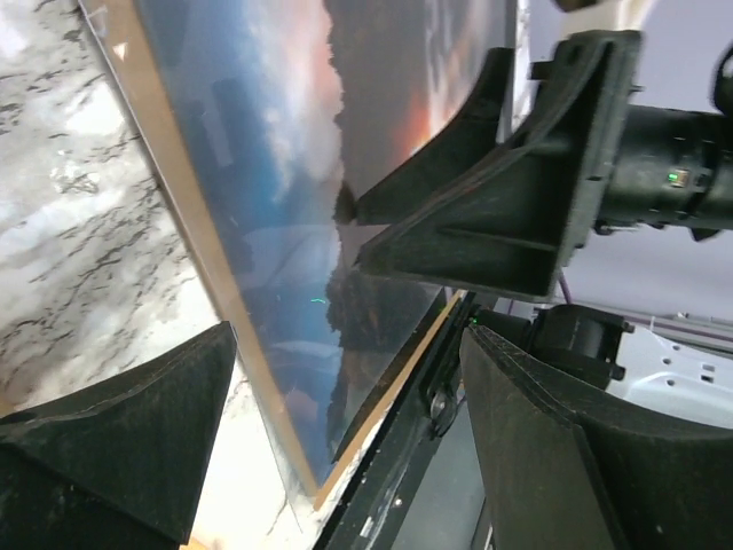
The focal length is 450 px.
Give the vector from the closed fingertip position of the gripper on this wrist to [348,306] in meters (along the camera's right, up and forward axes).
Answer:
(-0.007, 0.003, 0.130)

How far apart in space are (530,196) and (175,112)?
138mm

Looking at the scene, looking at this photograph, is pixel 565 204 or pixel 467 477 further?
pixel 467 477

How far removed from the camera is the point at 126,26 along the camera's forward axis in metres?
0.14

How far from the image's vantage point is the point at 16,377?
134 mm

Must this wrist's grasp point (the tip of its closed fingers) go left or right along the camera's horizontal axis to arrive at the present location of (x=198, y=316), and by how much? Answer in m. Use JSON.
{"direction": "left", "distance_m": 0.065}

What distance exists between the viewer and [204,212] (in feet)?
0.58

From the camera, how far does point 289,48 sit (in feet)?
0.65

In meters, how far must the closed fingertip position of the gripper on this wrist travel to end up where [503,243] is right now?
0.08

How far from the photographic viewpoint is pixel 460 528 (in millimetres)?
659

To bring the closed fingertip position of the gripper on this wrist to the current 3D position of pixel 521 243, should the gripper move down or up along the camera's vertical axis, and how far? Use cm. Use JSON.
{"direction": "up", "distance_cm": 3.4}

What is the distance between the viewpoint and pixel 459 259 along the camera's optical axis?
0.19 m

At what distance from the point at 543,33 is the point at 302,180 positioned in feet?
1.40

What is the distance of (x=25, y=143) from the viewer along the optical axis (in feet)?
0.41

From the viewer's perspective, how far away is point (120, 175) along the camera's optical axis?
14.8cm

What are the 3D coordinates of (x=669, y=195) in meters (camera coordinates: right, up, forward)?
(0.137, 0.039, 0.203)

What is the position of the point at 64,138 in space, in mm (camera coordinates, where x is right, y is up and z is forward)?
(-91, 43, 133)

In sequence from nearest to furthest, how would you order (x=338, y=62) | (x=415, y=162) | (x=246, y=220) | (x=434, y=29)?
1. (x=246, y=220)
2. (x=338, y=62)
3. (x=415, y=162)
4. (x=434, y=29)

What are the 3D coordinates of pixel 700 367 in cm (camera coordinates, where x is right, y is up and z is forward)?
(27.2, -7.1, 36.5)

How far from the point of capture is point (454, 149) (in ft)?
0.82

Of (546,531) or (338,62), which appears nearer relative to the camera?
(546,531)

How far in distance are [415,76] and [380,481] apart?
0.32 m

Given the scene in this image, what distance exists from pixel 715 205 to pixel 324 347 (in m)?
0.21

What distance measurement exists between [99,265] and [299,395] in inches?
5.37

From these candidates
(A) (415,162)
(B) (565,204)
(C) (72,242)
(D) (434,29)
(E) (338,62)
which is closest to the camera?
(C) (72,242)

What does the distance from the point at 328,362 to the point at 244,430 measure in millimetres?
66

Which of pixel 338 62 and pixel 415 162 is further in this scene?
pixel 415 162
